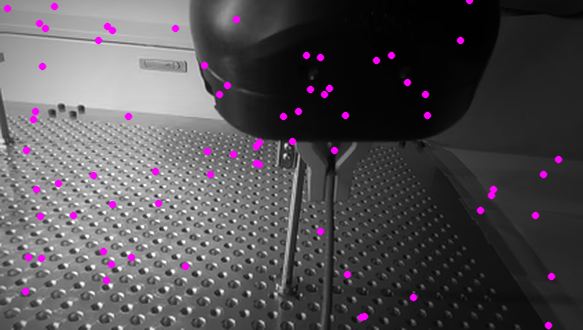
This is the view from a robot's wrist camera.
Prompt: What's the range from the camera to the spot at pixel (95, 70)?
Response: About 1.069 metres.

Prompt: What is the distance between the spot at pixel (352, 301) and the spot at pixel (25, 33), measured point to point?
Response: About 1.100 metres.

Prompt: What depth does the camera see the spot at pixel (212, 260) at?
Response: About 0.343 metres.

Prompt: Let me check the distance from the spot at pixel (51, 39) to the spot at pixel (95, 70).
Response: About 0.121 metres.

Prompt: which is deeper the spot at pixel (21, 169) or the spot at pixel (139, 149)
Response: The spot at pixel (139, 149).

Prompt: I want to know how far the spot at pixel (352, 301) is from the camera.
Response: About 0.322 metres.

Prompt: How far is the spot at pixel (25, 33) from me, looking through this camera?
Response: About 1.030 metres.

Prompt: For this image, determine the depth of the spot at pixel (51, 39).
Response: About 1.032 metres.

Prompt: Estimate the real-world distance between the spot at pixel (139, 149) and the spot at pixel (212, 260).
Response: About 0.253 metres.

